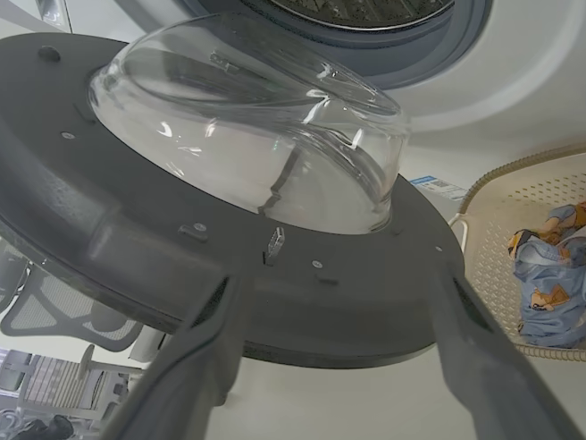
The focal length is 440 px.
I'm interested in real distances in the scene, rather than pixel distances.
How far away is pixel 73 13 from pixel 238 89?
1.292 ft

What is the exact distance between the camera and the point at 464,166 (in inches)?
25.53

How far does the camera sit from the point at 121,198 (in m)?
0.243

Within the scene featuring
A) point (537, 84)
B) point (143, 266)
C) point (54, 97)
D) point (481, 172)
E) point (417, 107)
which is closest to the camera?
point (143, 266)

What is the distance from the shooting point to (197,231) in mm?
247

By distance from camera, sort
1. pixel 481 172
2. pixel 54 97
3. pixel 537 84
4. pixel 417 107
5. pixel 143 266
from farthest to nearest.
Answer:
pixel 481 172
pixel 417 107
pixel 537 84
pixel 54 97
pixel 143 266

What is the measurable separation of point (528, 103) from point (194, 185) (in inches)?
14.07

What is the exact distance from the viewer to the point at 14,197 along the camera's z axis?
0.243 meters

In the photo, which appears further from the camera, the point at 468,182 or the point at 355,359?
the point at 468,182

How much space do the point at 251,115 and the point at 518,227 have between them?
453mm

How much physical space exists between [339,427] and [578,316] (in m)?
0.586

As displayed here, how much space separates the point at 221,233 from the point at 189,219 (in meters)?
0.020

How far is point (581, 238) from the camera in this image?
46.6 centimetres

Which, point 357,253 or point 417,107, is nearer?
point 357,253

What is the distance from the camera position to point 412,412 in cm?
70.9

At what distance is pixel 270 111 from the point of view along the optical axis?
12.19 inches

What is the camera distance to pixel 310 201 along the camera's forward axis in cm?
29.8

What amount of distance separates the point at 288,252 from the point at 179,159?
0.090 meters

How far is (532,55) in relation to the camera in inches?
14.46

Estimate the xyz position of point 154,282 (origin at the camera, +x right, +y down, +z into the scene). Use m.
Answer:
(-0.069, 0.031, 0.229)

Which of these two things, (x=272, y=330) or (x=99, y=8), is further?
(x=99, y=8)

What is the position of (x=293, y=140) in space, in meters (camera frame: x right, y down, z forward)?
(0.001, -0.054, 0.301)

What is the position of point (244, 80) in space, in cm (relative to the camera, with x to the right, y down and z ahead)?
(-3.5, -10.3, 32.3)
